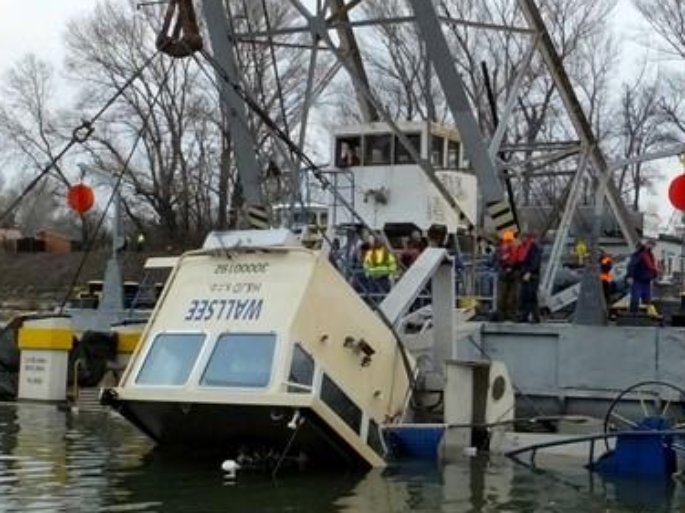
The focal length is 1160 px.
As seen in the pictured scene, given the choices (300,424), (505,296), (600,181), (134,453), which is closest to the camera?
(300,424)

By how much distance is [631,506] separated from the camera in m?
13.3

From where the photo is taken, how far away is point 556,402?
18688mm

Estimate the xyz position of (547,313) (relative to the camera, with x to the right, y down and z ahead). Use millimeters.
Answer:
(3818, 1056, 21475)

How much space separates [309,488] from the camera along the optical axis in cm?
1396

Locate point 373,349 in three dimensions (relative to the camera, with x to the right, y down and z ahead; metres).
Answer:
(0.42, 1.26, 15.64)

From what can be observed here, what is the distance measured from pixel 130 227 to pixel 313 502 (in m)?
65.3

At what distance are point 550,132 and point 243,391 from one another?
50061 mm

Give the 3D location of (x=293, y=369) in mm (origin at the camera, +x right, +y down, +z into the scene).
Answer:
(-606, 1398, 14355)

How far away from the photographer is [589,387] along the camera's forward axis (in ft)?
60.5

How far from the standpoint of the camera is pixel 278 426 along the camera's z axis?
1449 cm

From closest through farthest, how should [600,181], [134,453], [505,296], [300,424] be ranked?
1. [300,424]
2. [134,453]
3. [505,296]
4. [600,181]

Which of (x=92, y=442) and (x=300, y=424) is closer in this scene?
(x=300, y=424)

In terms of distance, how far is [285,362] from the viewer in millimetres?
14287

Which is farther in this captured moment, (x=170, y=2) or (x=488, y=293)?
(x=488, y=293)

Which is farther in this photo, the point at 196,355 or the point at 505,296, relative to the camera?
the point at 505,296

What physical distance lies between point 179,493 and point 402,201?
11.6 metres

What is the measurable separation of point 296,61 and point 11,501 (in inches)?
2035

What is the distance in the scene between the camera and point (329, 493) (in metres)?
13.6

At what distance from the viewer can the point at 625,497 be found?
1382 centimetres

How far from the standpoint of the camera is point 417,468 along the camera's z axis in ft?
50.5

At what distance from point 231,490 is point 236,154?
364 inches

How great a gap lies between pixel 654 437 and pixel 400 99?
150 feet
